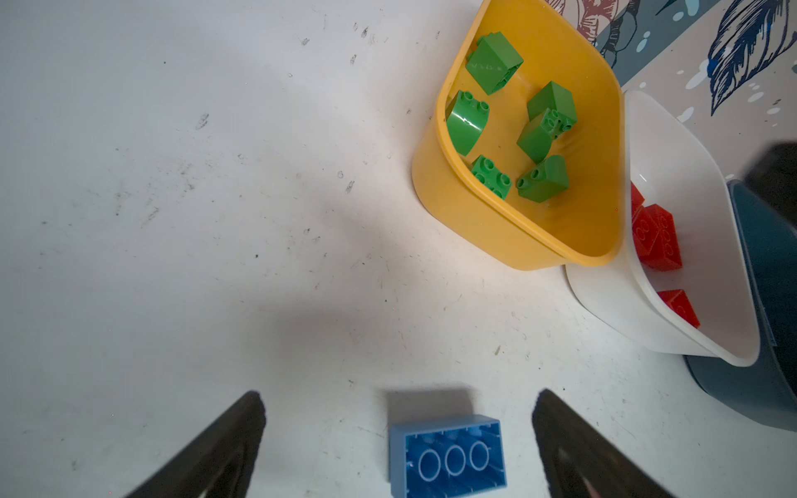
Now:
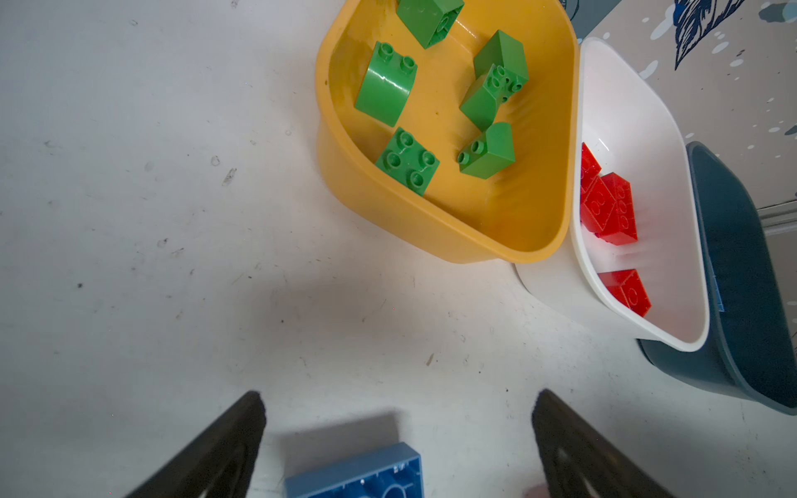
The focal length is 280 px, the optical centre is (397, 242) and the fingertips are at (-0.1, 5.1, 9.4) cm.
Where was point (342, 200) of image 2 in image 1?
[428, 210]
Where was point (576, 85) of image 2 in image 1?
[622, 126]
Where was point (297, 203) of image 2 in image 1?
[395, 210]
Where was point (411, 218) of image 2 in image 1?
[488, 222]
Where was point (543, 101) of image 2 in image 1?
[591, 139]
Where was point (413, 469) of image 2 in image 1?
[492, 433]
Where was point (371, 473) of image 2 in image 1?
[461, 427]
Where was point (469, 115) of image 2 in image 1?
[525, 150]
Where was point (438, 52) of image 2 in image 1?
[496, 99]
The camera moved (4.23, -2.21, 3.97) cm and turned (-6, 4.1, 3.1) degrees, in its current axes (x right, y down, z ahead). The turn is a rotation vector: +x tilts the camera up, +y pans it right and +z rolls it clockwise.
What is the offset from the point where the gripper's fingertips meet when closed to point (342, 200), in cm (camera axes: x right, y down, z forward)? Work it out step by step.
In image 1: (428, 210)
Lens distortion: small
Without the rotation = (428, 210) rotated by (6, -4.1, -3.1) degrees = (406, 179)
Disparity in x = 406 - 342 = 64 px
Pixels from centre = 406 - 397 = 9 px
Depth = (focal length * move right - pixels from centre * move ahead) / disparity = (280 * 4.23 - 9 * 3.97) / 64 = (1184.4 - 35.73) / 64 = 1148.67 / 64 = 17.9 cm
Right of the camera ≈ -3.5 cm
Down from the camera ≈ -2.5 cm
Offset = (right, down, depth) - fingertips = (-3.5, -2.5, 17.9) - (-0.1, 5.1, 9.4) = (-3.4, -7.6, 8.5) cm
Between the fingers? no
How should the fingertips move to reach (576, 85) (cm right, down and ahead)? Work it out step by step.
In image 1: (622, 126)
Lens distortion: small
Without the rotation = (622, 126) rotated by (6, -4.1, -3.1) degrees = (594, 86)
Disparity in x = 594 - 576 = 18 px
Pixels from centre = 594 - 397 = 197 px
Depth = (focal length * move right - pixels from centre * move ahead) / disparity = (280 * 4.23 - 197 * 3.97) / 18 = (1184.4 - 782.09) / 18 = 402.31 / 18 = 22.4 cm
Right of the camera ≈ 14.4 cm
Down from the camera ≈ -11.8 cm
Offset = (right, down, depth) - fingertips = (14.4, -11.8, 22.4) - (-0.1, 5.1, 9.4) = (14.5, -16.9, 13.0) cm
Between the fingers? no
